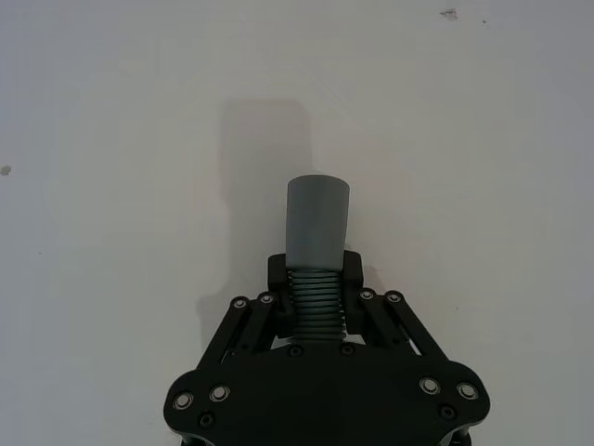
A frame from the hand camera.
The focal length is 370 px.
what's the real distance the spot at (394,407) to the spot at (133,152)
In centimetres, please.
17.6
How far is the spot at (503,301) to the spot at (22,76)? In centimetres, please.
28.8
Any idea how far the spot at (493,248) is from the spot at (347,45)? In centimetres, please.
13.9
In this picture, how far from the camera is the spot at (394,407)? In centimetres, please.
9.5
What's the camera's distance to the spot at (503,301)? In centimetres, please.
18.1
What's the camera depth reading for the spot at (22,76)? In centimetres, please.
20.5
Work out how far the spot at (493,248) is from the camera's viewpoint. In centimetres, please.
18.7
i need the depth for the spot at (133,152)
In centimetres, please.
19.6
